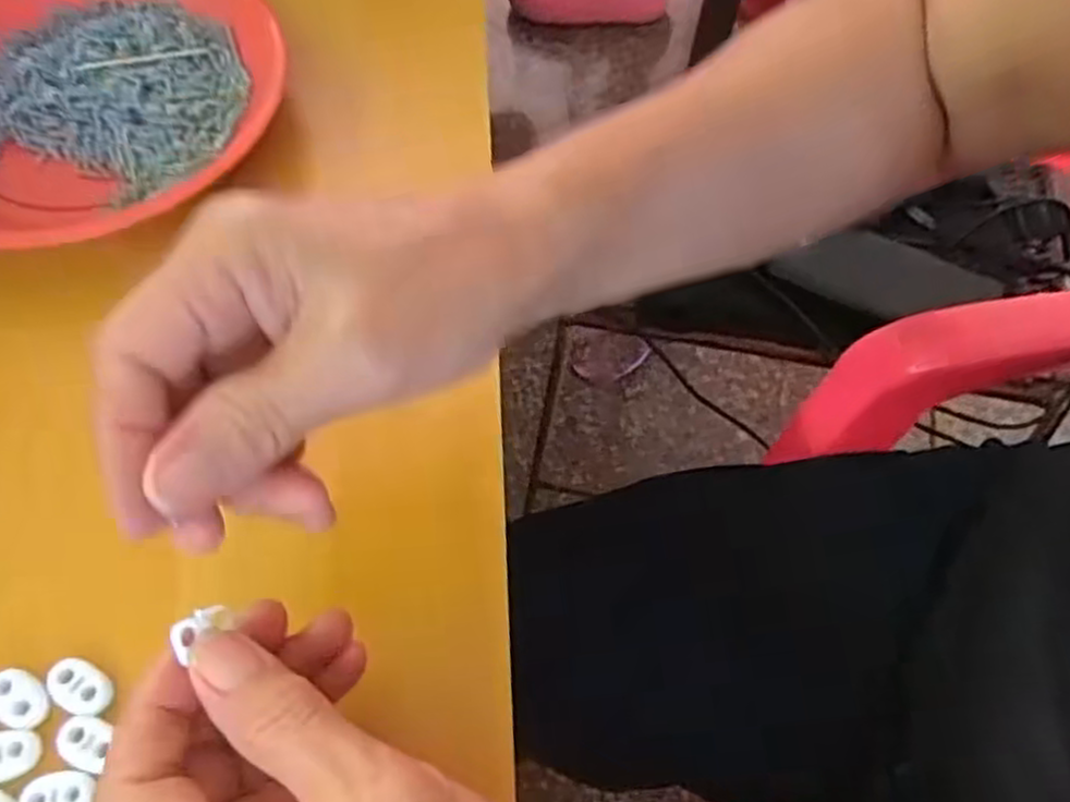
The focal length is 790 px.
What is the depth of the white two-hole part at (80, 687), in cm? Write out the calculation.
Edges: (46, 687), (114, 687)
True span ≈ 2.2 cm
Span in the image = 114 - 46 = 68 px
Distance = focal length * true span / span in the image = 790 * 2.2 / 68 = 25.6 cm
